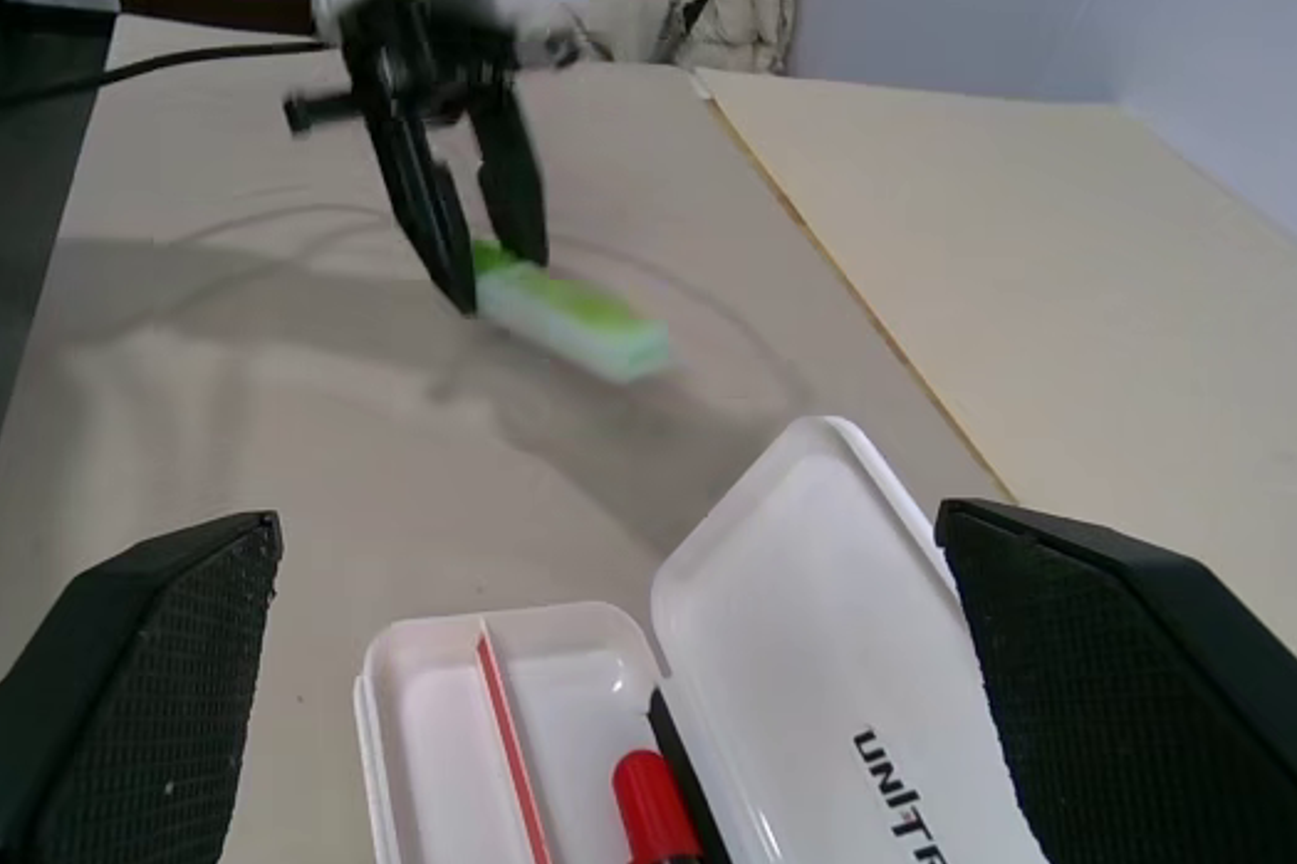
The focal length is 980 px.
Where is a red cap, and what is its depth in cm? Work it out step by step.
Location: (657, 823)
Edges: (626, 757), (665, 861)
Size in the image = √((665 − 626)² + (861 − 757)²) = 111 px
Actual size ≈ 2.9 cm
Distance from the camera = focal length × actual size ÷ size in the image = 980 × 2.9 ÷ 111 = 25.6 cm
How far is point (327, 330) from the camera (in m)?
0.406
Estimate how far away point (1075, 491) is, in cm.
40.4
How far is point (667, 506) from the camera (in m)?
0.360
